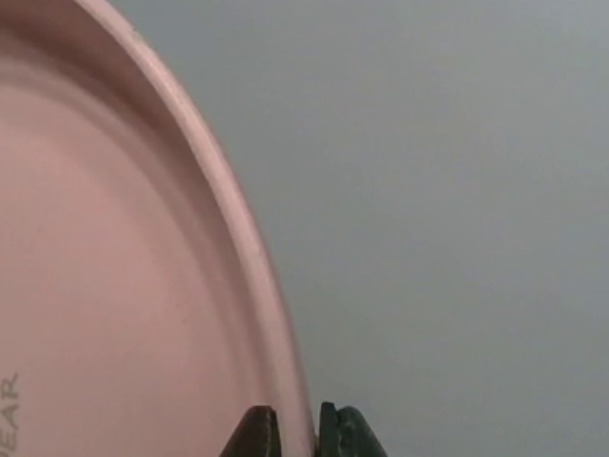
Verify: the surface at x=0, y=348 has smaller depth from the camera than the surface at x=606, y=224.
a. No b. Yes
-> b. Yes
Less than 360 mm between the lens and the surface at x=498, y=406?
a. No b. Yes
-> a. No
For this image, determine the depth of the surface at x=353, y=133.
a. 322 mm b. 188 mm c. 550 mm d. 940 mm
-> c. 550 mm
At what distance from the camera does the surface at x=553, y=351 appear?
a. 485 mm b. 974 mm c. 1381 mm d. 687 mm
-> a. 485 mm
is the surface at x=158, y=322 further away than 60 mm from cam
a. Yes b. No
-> a. Yes
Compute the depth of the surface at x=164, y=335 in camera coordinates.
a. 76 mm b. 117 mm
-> b. 117 mm
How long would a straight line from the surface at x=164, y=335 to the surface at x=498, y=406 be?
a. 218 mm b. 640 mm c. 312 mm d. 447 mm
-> d. 447 mm
